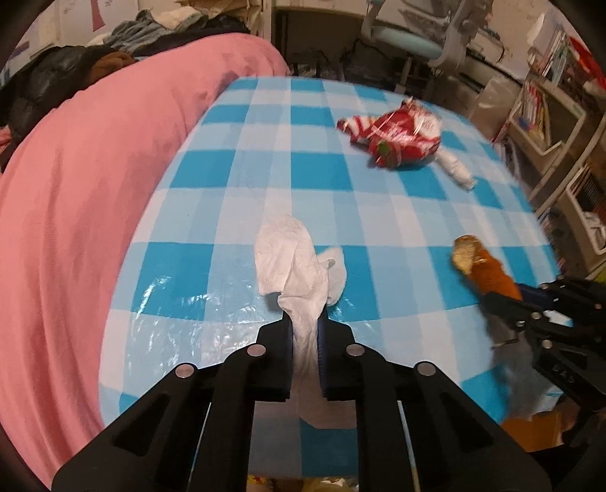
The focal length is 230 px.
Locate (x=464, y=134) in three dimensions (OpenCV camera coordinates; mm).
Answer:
(292, -201, 308)

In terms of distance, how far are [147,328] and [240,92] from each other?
1.119 ft

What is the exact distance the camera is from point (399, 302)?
0.147 meters

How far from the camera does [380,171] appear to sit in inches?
8.65

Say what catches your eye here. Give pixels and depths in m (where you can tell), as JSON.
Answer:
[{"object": "pink blanket", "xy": [75, 189]}, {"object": "table", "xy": [265, 125], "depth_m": 0.246}, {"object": "crumpled white tissue", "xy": [293, 261], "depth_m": 0.112}]

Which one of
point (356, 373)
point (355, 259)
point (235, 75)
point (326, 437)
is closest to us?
point (356, 373)

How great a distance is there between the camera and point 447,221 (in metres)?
0.193

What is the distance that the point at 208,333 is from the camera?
0.125 meters

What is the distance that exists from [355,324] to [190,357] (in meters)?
0.103

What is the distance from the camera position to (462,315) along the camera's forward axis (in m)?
0.143

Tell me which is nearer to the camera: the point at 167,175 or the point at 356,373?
the point at 356,373

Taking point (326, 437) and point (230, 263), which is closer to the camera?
point (326, 437)

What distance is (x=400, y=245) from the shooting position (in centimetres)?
17.3

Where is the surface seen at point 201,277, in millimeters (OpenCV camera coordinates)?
(-66, 21, 144)

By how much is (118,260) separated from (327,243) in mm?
169

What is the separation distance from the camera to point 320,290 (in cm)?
10.4

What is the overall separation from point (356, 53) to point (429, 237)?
1.514 metres

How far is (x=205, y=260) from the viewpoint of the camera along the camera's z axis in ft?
0.496
